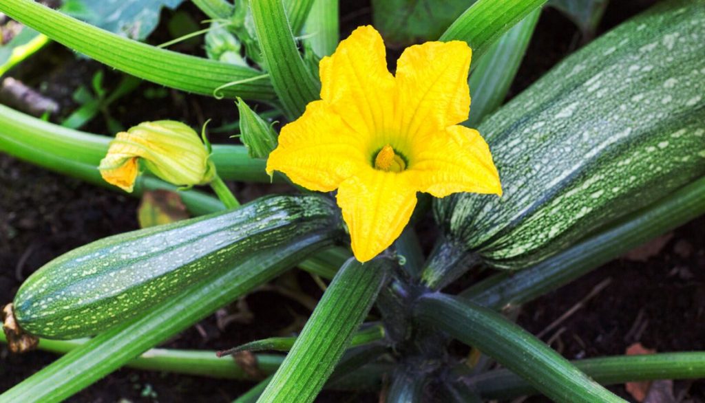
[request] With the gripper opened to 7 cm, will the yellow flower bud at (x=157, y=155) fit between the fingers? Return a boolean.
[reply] true
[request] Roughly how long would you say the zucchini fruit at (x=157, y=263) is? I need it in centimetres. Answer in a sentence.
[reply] The physical length of the zucchini fruit at (x=157, y=263) comes to roughly 21.0 cm.
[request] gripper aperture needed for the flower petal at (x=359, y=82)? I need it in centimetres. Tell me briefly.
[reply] The flower petal at (x=359, y=82) measures 4.1 cm across.
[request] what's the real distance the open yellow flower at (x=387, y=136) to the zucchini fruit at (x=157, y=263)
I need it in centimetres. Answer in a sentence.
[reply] The estimated distance from the zucchini fruit at (x=157, y=263) to the open yellow flower at (x=387, y=136) is 16.4 cm.
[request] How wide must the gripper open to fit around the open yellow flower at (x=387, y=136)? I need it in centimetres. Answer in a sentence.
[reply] Edge to edge, the open yellow flower at (x=387, y=136) spans 11.2 cm.
